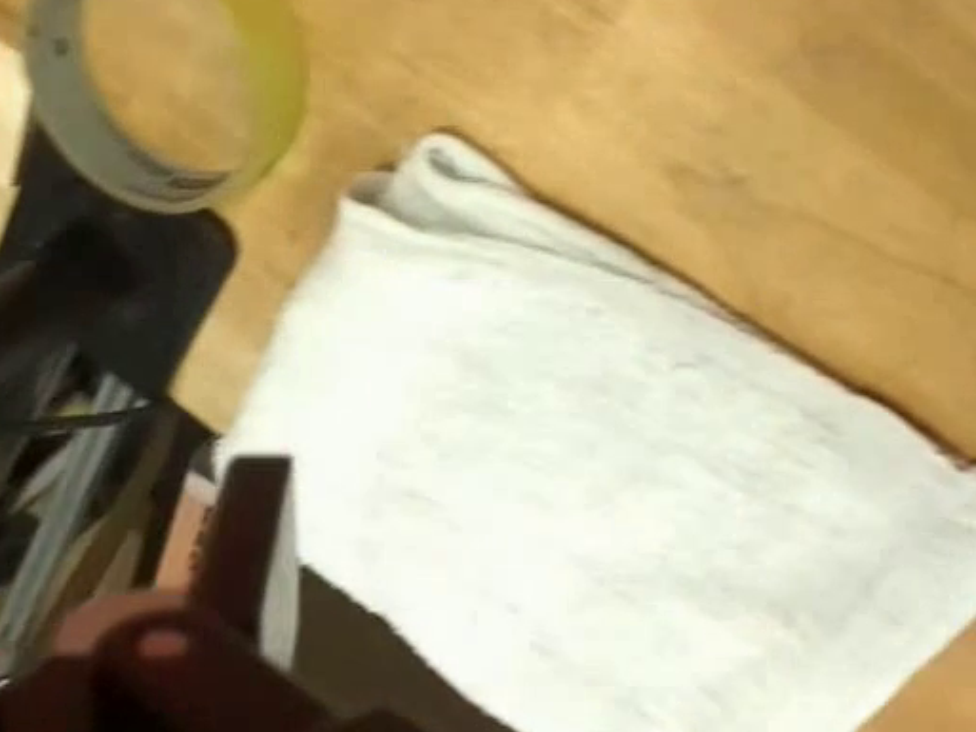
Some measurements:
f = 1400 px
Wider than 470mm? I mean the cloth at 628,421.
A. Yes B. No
B. No
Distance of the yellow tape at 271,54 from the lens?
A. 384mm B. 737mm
A. 384mm
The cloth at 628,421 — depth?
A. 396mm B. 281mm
A. 396mm
